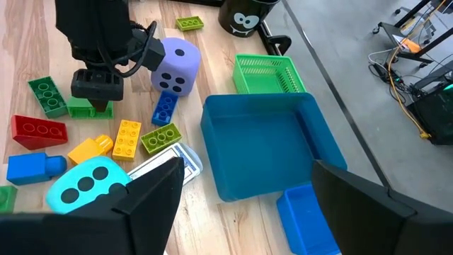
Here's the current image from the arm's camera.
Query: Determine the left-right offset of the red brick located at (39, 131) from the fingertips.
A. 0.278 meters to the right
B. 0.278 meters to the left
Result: B
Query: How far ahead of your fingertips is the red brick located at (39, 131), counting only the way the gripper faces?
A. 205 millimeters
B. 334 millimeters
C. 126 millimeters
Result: A
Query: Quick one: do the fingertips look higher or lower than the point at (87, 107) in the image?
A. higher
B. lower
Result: B
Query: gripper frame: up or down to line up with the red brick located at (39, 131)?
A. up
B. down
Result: B
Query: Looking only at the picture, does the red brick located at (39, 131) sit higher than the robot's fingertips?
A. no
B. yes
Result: B
